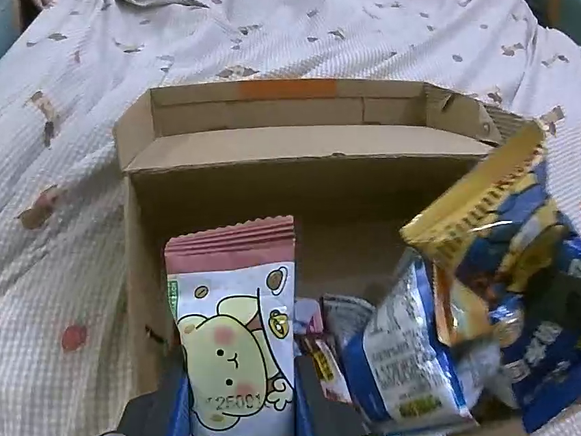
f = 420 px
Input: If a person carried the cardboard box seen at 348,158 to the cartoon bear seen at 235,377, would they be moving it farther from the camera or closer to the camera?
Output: closer
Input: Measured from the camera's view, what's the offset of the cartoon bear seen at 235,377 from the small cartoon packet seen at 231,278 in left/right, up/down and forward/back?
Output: 0.001 meters to the right, then 0.025 meters down, then 0.005 meters back
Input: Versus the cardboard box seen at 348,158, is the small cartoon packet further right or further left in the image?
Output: left
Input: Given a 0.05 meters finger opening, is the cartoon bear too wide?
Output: no
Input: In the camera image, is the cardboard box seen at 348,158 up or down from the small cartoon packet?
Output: up
